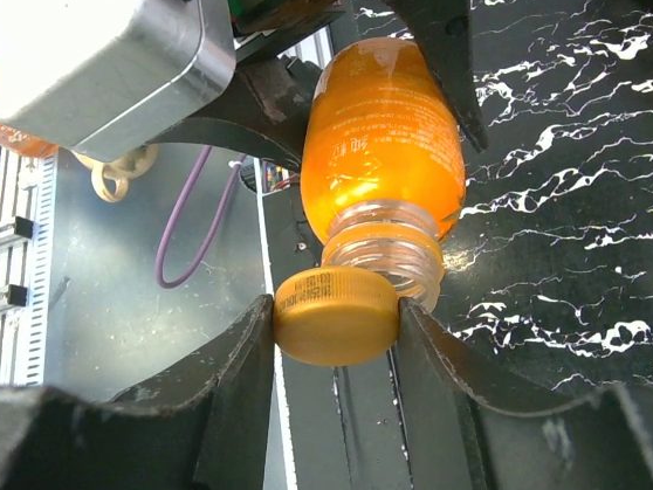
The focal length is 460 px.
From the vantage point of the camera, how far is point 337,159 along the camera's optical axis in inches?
6.17

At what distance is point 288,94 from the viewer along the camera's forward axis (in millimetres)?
206

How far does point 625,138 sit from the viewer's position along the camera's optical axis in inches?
18.26

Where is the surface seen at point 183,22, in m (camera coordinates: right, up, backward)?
(-0.023, 0.036, -0.075)

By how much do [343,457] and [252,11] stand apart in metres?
0.44

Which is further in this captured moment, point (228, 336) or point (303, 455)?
point (303, 455)

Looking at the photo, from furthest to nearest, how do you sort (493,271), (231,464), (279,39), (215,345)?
(493,271), (279,39), (215,345), (231,464)

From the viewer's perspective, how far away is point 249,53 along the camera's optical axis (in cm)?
17.7

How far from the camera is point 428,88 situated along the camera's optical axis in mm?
173

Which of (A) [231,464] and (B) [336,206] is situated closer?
(A) [231,464]

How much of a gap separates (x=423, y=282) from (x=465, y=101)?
80mm

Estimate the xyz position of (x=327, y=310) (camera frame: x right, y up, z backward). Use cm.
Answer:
(0.0, -1.8, -12.5)

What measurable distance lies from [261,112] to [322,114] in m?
0.03

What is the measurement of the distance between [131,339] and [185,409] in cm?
59.0

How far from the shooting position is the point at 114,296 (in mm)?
620

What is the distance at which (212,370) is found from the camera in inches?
3.38

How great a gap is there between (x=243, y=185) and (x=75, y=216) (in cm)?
27.9

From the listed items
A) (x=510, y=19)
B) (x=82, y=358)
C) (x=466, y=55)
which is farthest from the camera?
(x=82, y=358)

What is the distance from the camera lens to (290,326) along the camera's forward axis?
5.11 inches

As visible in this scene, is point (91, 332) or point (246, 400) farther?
point (91, 332)

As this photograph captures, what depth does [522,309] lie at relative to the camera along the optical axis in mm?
450

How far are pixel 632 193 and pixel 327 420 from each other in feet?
1.28

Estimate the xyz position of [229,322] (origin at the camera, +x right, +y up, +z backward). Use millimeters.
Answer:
(-114, -92, -550)
